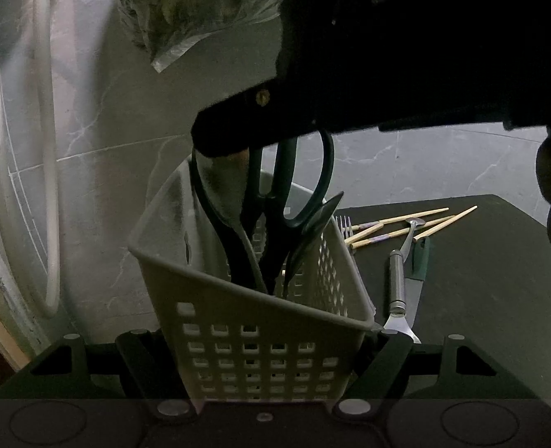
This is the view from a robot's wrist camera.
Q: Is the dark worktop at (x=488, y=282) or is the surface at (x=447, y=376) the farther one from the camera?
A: The dark worktop at (x=488, y=282) is further away.
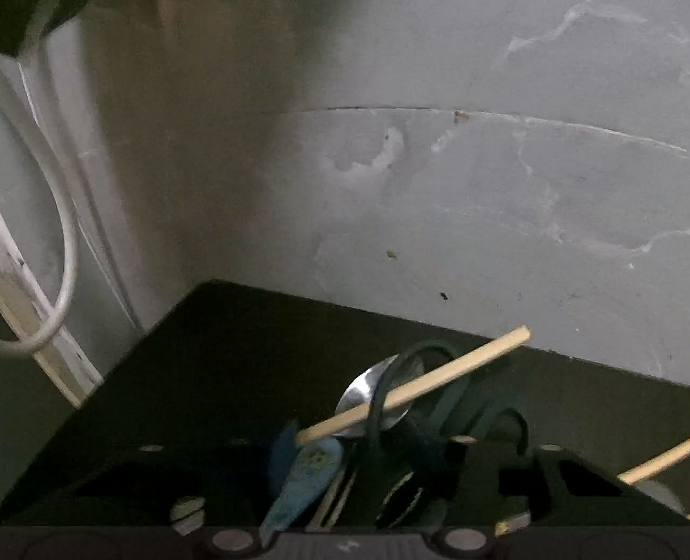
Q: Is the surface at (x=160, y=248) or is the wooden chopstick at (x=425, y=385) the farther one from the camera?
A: The surface at (x=160, y=248) is further away.
